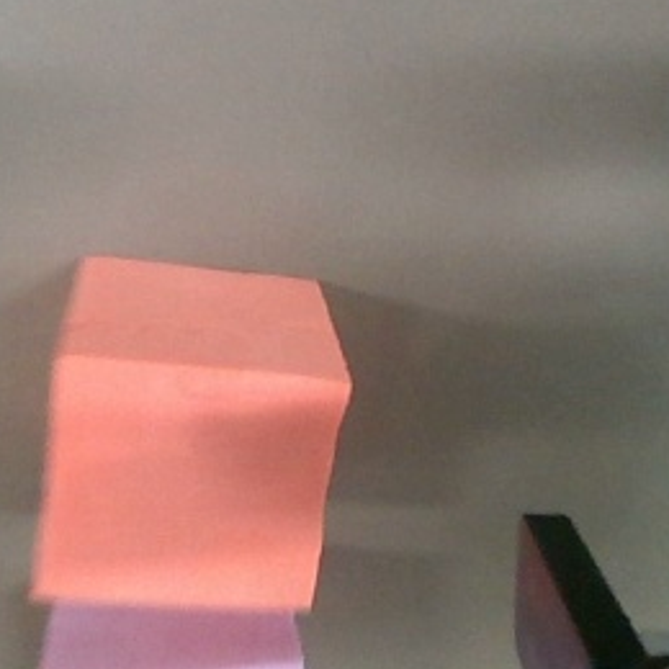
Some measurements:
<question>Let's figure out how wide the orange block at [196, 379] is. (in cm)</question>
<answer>5.9</answer>
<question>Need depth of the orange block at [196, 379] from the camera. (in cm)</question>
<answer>20.2</answer>
